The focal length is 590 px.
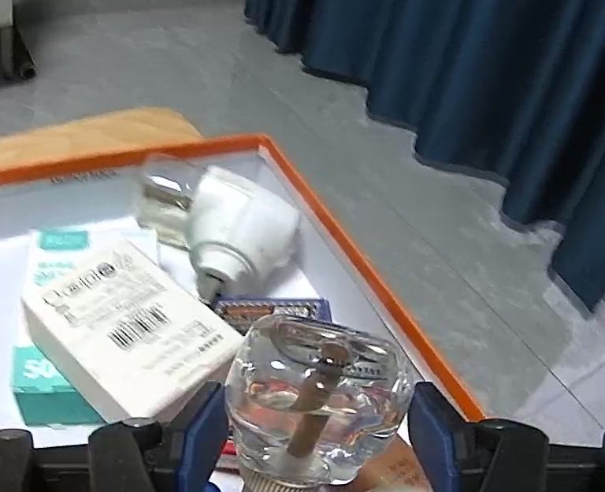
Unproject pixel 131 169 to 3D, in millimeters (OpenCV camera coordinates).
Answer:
(-100, -45, 334)

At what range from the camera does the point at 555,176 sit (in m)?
1.070

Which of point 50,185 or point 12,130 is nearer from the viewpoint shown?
point 50,185

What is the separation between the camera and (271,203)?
1.023 feet

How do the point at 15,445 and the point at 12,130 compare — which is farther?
the point at 12,130

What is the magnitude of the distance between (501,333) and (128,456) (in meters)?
0.900

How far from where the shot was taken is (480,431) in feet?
0.354

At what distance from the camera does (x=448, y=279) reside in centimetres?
98.9

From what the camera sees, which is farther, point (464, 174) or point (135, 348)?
point (464, 174)

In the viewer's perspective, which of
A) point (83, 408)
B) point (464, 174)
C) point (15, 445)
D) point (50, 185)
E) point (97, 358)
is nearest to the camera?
point (15, 445)

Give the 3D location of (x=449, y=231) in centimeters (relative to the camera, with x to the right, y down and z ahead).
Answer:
(27.7, -2.8, 109.3)

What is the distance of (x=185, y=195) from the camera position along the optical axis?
0.314 m

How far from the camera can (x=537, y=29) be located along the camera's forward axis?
1.031m

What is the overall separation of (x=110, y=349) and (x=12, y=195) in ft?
0.483

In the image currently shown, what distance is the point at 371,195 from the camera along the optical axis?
1132 mm

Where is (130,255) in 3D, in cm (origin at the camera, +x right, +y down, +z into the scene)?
(-7.5, 0.4, 25.0)

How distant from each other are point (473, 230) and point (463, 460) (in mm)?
1050

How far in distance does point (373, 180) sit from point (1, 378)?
98.5 centimetres

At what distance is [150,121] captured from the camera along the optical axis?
0.456 metres

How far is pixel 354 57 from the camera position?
146.5 cm

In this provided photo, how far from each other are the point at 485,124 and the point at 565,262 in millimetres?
351

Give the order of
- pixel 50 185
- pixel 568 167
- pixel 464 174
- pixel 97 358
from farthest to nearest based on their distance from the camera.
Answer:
pixel 464 174 → pixel 568 167 → pixel 50 185 → pixel 97 358

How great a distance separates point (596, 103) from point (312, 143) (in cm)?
59.0
